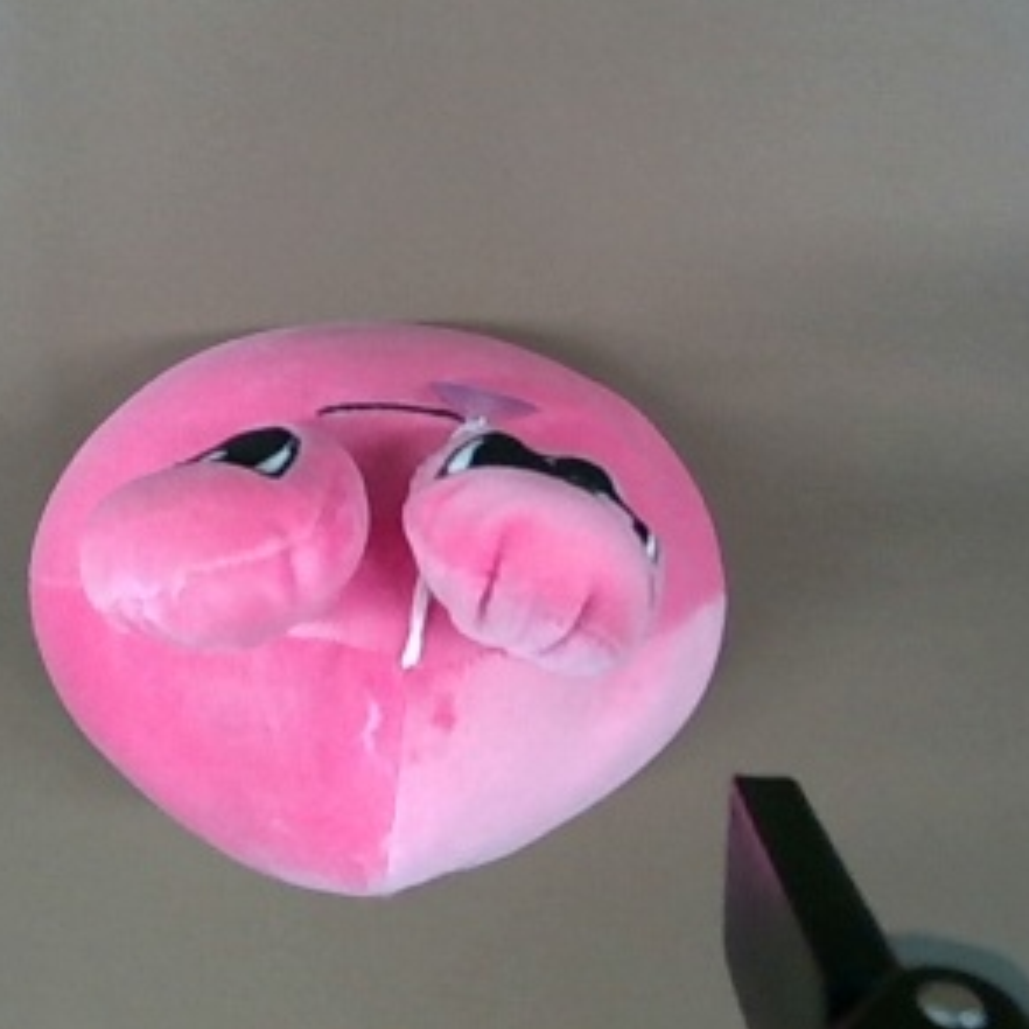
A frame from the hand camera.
**Looking at the toy, how wide is it (centimeters)?**
From the image, the width of the toy is estimated at 15.5 cm.

**I'd like the distance from the camera to the toy. (Unit: centimeters)**
The toy appears at a camera distance of 28.9 cm.

